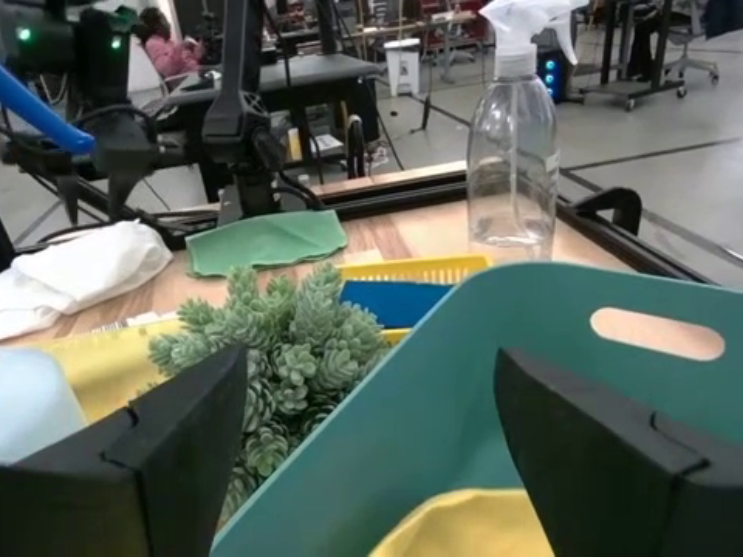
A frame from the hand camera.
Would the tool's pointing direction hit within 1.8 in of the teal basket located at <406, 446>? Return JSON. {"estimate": false}
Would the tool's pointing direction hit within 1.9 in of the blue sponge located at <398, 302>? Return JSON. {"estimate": false}
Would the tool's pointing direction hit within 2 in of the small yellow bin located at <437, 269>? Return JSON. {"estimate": false}
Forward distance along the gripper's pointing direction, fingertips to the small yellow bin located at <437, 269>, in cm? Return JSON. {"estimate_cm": 32.5}
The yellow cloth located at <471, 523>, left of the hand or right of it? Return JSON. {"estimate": "right"}
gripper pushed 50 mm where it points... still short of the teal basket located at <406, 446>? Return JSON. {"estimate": true}
